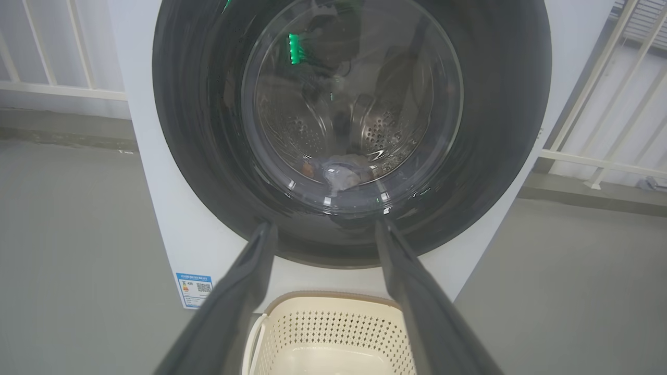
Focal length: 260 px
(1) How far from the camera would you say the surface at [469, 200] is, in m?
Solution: around 0.383 metres
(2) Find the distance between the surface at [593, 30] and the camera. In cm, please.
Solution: around 29.1 centimetres
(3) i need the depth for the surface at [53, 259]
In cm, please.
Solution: around 60.0 centimetres
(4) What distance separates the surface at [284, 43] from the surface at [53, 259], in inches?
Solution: around 31.1 inches
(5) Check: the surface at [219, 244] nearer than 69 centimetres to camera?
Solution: yes
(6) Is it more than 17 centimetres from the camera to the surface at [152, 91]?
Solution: yes
